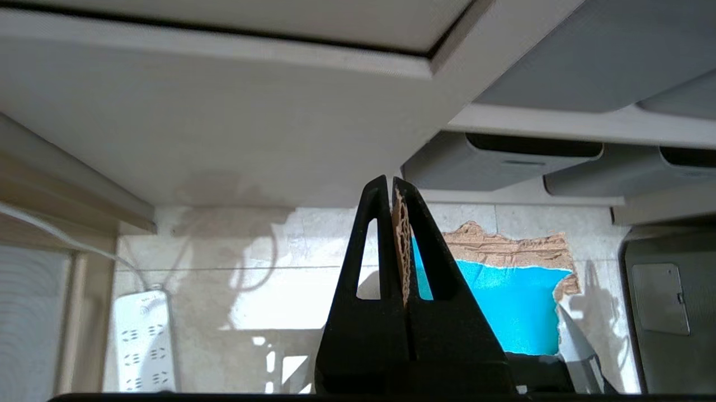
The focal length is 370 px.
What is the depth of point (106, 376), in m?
0.67
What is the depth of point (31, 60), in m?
0.24
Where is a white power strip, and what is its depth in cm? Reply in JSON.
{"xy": [142, 334], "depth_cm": 67.8}
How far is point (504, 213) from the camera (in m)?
0.92
